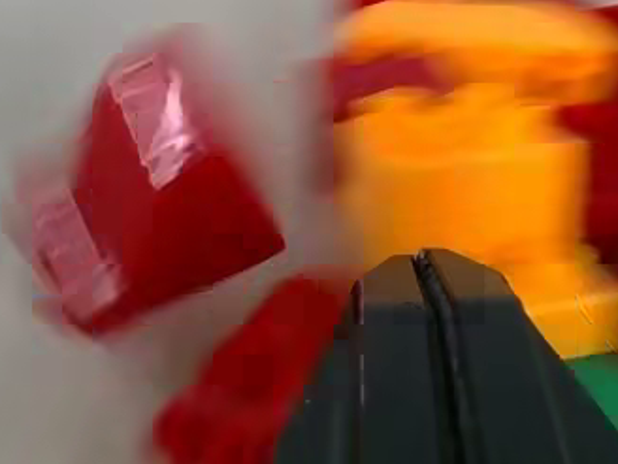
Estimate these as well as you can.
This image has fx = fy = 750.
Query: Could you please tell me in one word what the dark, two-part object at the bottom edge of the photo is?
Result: Gripper
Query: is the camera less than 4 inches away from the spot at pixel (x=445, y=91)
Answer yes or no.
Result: no
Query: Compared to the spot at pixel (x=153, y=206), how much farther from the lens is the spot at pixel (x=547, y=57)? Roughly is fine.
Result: 1 inch
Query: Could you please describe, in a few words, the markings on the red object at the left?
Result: Pale, shiny patches
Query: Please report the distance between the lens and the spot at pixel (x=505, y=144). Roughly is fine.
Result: 5 inches
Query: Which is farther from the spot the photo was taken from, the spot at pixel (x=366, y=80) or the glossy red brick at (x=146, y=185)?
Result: the spot at pixel (x=366, y=80)
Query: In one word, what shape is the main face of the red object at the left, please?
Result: Rectangular
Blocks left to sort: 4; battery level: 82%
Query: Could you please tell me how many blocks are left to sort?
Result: There are 4 blocks left to sort.
